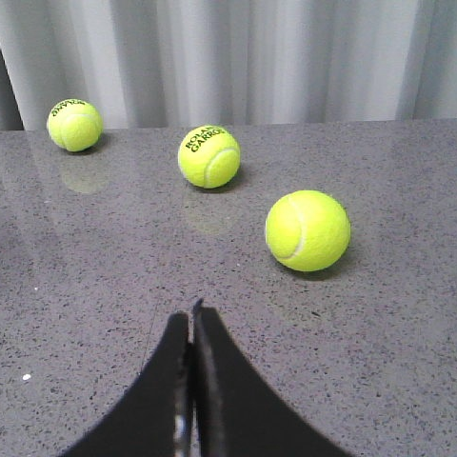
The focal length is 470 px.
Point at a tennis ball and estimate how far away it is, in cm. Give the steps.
Location: (307, 230)
Opposite edges: (265, 230), (349, 230)
Span in pixels = 349 − 265 = 84 px
Real span ≈ 6.6 cm
Distance from the camera = focal length × real span / span in pixels = 470 × 6.6 / 84 = 36.9 cm
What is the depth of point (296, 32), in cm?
59.0
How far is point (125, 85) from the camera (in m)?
0.651
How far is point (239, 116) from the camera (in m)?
0.680
